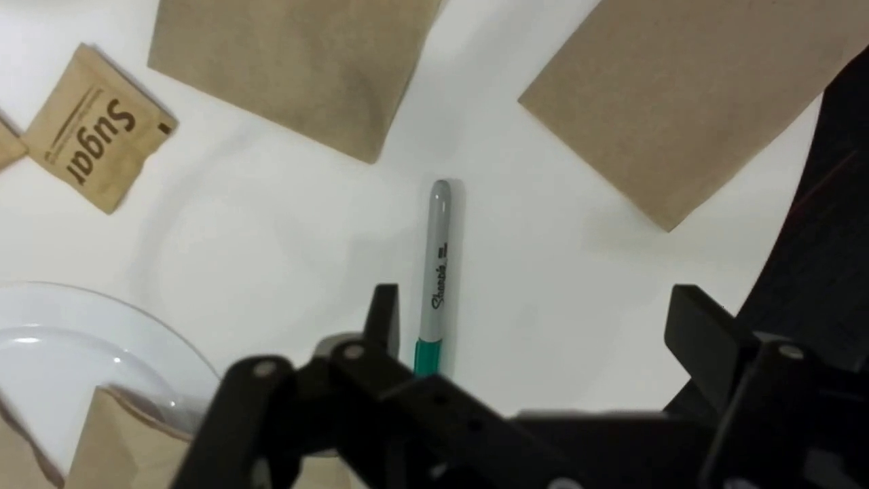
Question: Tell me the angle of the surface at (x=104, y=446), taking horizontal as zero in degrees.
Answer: 20°.

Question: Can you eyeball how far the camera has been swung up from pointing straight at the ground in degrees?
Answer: 22°.

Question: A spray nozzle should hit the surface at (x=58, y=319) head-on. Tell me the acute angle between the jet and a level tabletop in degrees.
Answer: 83°.

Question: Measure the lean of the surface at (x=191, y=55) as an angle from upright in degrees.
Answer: 88°.

